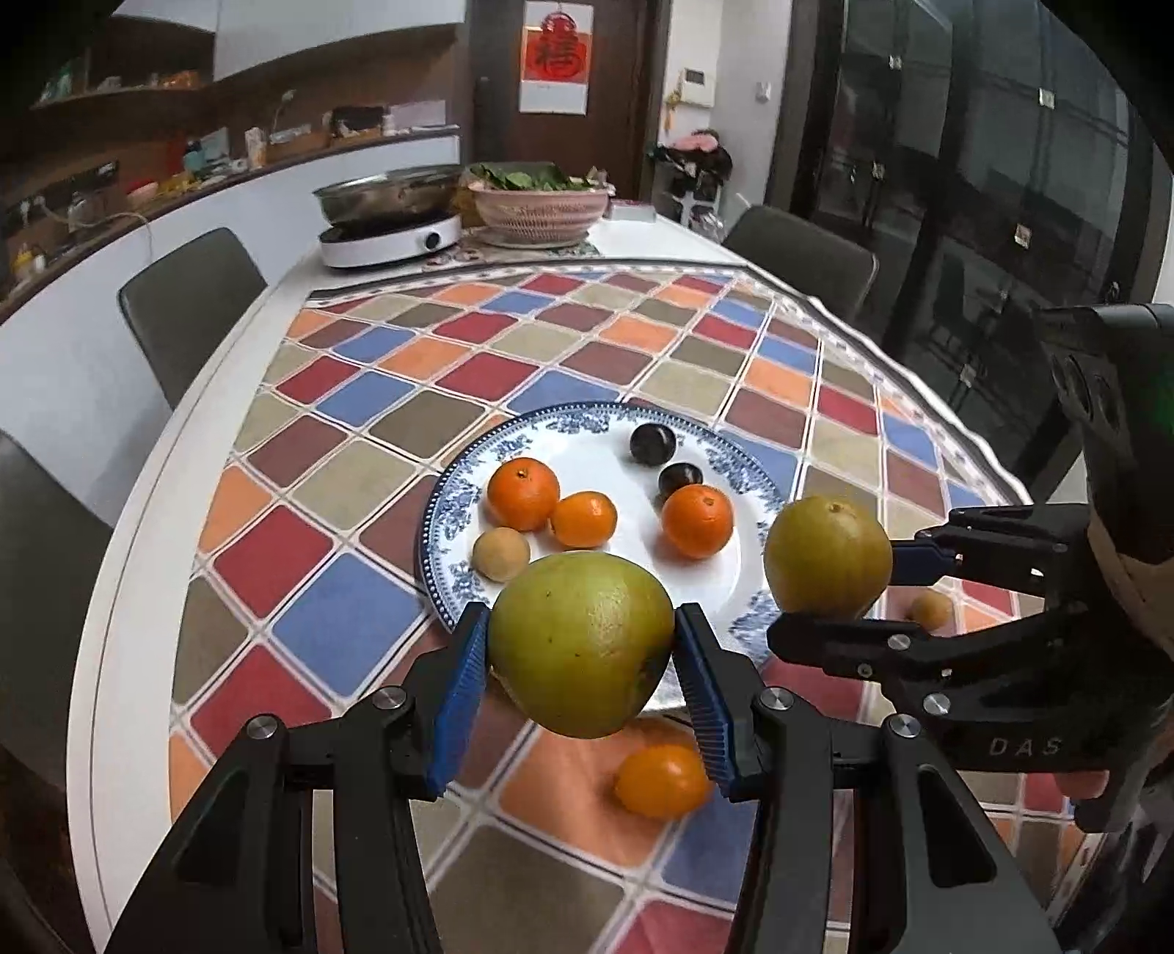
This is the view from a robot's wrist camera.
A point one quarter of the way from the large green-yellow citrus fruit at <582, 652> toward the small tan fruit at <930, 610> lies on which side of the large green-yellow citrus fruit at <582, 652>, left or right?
Right
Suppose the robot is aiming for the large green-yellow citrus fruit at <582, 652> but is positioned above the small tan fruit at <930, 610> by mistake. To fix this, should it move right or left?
Left
